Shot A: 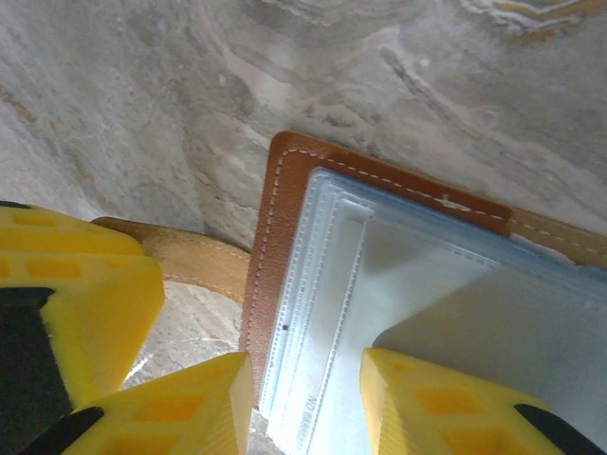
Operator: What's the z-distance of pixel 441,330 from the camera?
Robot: 84 mm
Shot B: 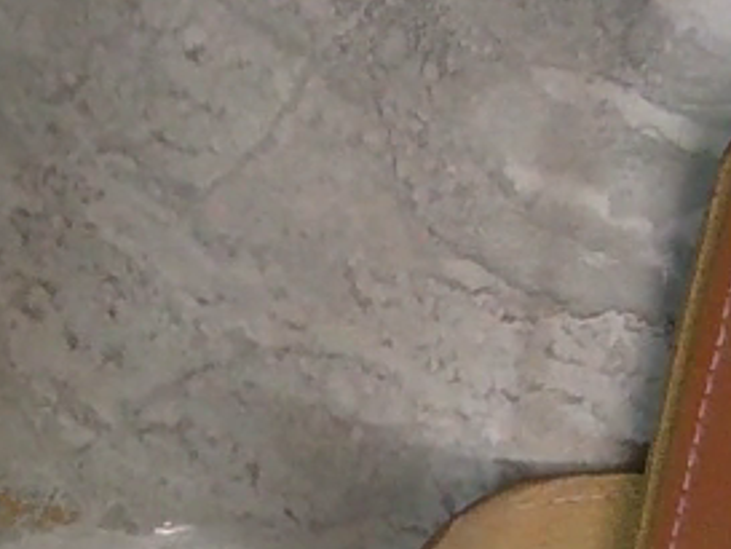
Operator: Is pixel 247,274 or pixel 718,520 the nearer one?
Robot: pixel 247,274
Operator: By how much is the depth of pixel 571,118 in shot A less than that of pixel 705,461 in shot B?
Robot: 57 mm
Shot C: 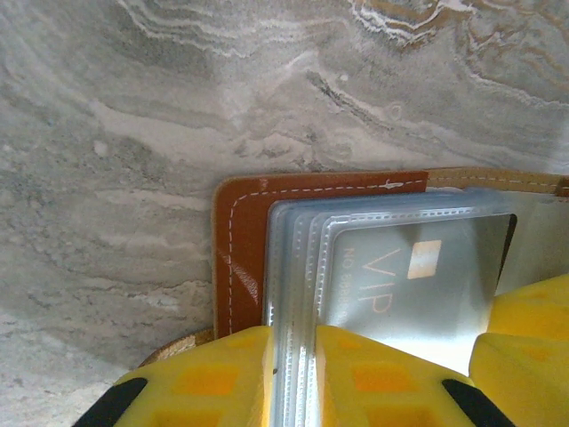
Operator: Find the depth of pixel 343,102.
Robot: 81 mm
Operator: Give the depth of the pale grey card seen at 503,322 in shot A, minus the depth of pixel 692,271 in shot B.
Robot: -43 mm
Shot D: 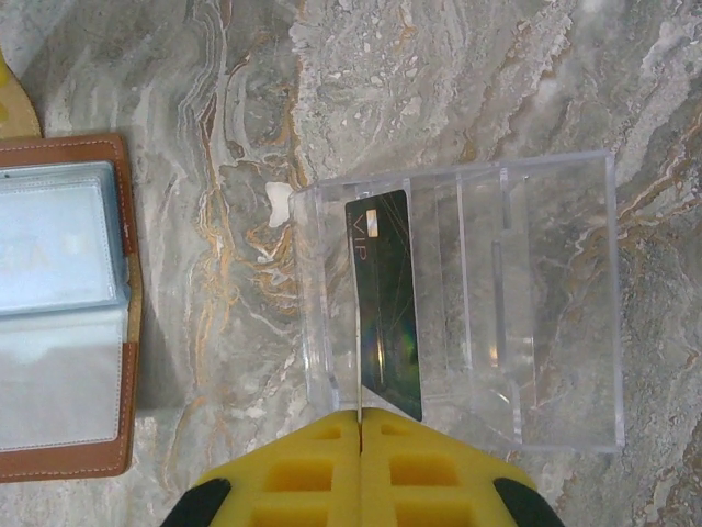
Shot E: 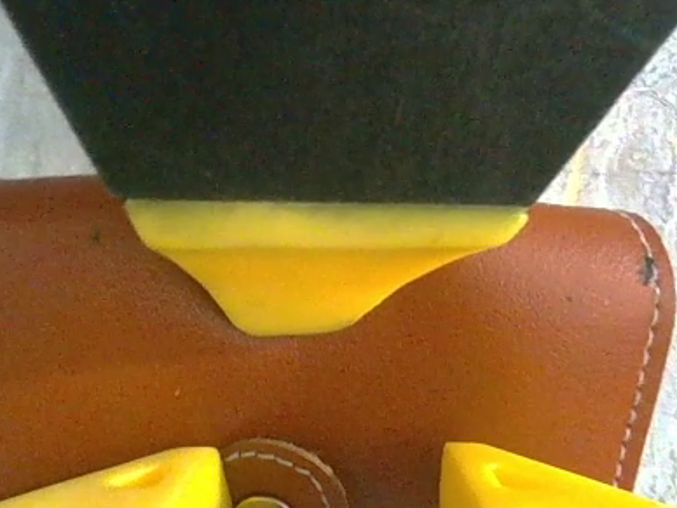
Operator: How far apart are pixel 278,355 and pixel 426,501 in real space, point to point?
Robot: 30 mm
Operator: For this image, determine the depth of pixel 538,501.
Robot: 74 mm
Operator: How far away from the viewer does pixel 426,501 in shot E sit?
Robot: 95 mm
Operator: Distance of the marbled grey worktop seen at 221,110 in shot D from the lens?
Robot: 203 mm
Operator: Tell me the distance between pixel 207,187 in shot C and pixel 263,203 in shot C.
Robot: 13 mm
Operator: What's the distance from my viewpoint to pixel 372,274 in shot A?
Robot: 88 mm
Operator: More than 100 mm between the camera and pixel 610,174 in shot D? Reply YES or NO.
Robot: YES
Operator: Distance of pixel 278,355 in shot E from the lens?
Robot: 86 mm
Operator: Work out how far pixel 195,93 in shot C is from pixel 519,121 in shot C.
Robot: 94 mm
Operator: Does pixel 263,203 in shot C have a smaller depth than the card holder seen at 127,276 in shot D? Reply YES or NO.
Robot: YES
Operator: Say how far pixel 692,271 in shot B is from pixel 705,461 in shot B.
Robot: 22 mm
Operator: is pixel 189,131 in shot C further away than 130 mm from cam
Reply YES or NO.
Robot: NO
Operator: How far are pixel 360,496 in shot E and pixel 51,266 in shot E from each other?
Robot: 50 mm
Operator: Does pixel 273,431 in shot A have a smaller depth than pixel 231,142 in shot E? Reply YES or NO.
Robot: NO
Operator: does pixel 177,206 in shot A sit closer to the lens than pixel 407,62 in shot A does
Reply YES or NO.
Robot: NO
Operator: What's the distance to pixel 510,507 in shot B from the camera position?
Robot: 122 mm
